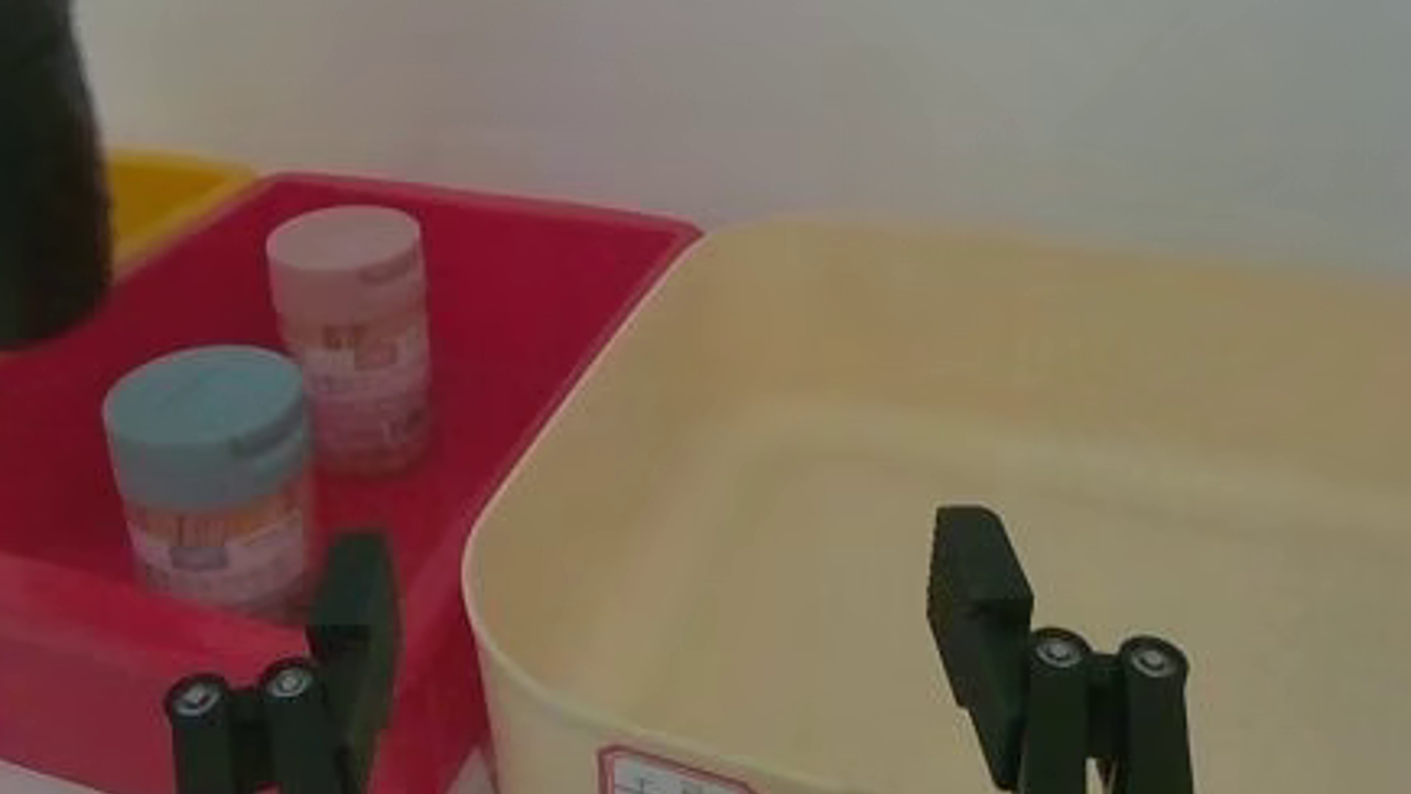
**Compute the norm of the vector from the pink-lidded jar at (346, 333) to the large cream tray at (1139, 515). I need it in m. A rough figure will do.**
0.26 m

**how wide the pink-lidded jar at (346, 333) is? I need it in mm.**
45 mm

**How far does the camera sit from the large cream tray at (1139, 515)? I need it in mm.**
406 mm

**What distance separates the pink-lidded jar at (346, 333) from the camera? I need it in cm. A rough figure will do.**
40 cm

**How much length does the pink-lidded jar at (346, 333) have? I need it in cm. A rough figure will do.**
9 cm

